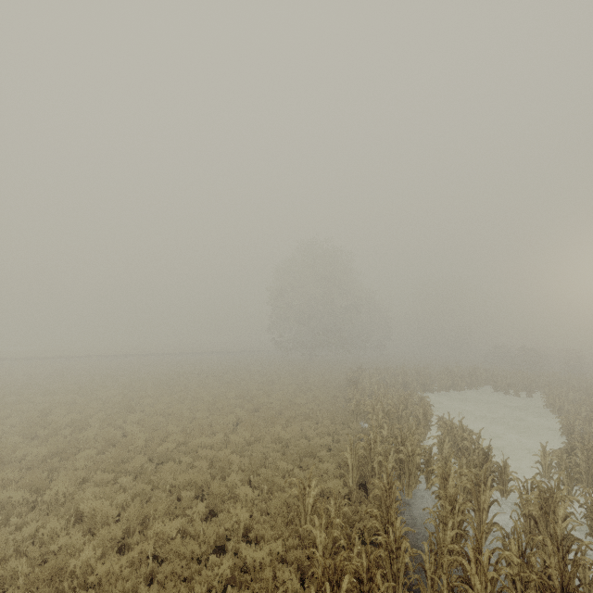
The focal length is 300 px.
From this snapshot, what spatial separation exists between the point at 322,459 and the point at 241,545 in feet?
16.5

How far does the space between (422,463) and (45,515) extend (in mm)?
11024

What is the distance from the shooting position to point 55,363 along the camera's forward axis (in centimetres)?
3203

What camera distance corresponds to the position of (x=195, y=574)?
587 cm

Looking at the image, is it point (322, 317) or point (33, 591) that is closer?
point (33, 591)

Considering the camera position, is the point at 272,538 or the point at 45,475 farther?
the point at 45,475

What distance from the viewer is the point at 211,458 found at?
35.1 ft

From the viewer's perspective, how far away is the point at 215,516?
8039 millimetres

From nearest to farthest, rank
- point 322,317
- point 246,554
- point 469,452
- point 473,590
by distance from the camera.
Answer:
point 473,590
point 246,554
point 469,452
point 322,317

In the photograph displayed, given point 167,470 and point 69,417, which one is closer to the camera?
point 167,470

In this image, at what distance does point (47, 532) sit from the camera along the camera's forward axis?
6527 mm

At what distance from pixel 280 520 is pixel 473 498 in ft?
15.9

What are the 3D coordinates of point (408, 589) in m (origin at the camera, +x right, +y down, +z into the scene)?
(2.25, 5.92, 5.99)

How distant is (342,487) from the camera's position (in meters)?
9.14

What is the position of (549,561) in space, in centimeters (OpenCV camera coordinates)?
(447, 467, 523)

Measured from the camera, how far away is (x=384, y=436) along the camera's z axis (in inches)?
464

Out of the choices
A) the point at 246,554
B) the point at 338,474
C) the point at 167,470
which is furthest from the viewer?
the point at 338,474
